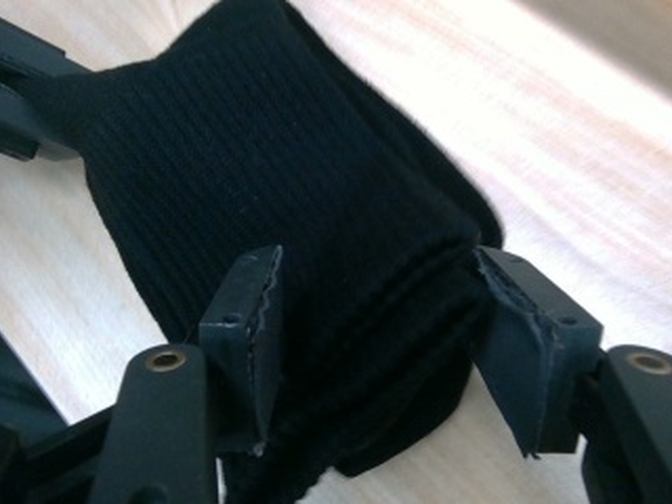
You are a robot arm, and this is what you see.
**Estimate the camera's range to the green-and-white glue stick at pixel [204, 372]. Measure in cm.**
This photo doesn't show any green-and-white glue stick.

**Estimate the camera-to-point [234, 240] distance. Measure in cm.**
The depth is 11.3 cm.

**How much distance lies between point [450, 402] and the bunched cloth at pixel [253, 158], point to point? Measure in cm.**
Looks like 7.8 cm.

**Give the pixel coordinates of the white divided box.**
I can't spot any white divided box.

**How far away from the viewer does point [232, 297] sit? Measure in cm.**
7.9 cm, roughly.

